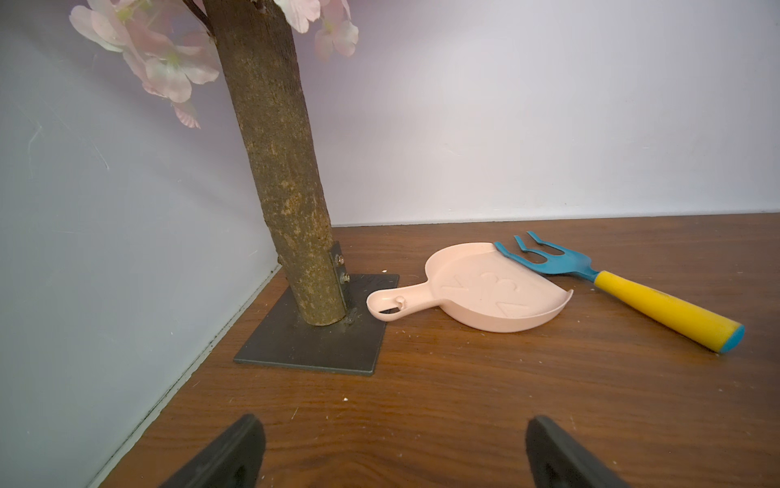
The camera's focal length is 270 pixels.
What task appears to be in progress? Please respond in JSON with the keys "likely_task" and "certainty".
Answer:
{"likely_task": "preparing to pick up or tidy an item on the wooden surface", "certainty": "low, as the gripper is open and not holding anything"}
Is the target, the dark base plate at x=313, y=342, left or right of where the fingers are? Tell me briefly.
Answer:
Left.
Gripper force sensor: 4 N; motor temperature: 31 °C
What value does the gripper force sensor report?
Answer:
It reports 4 N.
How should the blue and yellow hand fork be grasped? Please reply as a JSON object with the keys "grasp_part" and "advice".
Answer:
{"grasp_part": "yellow handle", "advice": "Grip the handle firmly and keep the prongs pointed away from people and nearby surfaces."}
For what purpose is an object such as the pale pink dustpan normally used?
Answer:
It is normally used to collect dust and debris that has been swept up.
